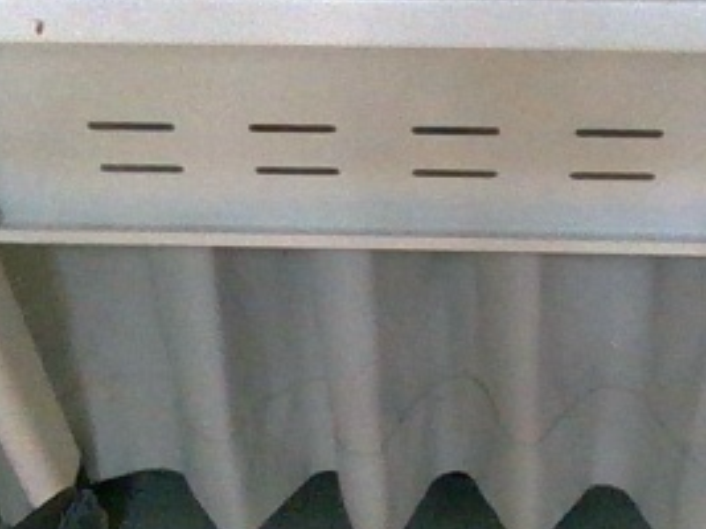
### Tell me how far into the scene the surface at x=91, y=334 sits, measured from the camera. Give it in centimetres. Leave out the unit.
74.8

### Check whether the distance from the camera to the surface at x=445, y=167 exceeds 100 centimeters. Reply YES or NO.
NO

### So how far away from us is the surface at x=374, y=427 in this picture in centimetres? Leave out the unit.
72.5

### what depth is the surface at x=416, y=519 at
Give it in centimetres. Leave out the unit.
83.1

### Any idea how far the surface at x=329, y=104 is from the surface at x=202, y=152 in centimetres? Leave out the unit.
7.6

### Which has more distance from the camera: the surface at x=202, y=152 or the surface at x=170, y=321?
surface at x=170, y=321

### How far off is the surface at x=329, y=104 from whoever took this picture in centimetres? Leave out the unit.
55.2

